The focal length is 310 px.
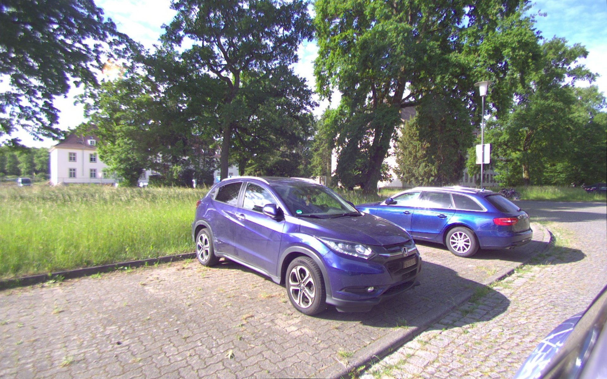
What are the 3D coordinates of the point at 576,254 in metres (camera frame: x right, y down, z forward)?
(6.21, 1.48, 7.03)

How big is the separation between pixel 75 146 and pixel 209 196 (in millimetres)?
90482

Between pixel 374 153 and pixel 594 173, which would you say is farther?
pixel 594 173

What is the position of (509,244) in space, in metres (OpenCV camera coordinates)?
(4.18, 1.12, 6.25)

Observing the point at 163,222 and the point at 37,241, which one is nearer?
the point at 37,241

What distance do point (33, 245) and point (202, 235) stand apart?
269 centimetres

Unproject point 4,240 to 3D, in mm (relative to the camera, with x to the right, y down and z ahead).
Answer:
(-4699, 837, 5000)

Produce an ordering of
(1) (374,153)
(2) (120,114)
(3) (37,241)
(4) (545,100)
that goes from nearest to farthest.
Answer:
(3) (37,241), (1) (374,153), (2) (120,114), (4) (545,100)

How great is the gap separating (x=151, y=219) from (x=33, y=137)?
75.9 ft

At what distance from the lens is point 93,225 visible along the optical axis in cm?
624

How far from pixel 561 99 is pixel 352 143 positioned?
3995 centimetres

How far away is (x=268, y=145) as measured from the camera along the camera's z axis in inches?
1160

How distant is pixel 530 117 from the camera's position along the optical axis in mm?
44351

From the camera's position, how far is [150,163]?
42106 mm

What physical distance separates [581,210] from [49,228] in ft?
77.6

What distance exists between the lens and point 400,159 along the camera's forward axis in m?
44.8

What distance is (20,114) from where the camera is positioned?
857 inches

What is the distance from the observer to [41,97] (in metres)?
20.4

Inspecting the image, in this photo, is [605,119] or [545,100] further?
[605,119]

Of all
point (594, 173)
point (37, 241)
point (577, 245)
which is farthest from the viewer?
point (594, 173)

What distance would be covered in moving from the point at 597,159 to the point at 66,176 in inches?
4361

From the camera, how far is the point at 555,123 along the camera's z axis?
4421 centimetres

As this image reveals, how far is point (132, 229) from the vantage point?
22.0 ft
